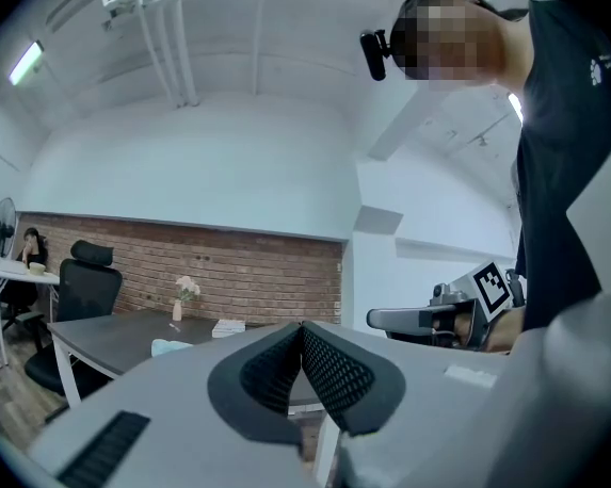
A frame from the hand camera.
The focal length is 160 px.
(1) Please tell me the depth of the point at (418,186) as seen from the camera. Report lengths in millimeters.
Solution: About 1598 mm.
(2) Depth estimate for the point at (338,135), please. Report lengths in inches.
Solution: About 60.7 in.
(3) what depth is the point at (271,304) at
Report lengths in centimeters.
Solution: About 114.7 cm.
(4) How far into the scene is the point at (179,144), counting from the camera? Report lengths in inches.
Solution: About 43.5 in.
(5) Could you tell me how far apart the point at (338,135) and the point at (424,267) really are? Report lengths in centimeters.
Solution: About 173.5 cm.
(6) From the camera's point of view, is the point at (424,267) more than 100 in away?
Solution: No.
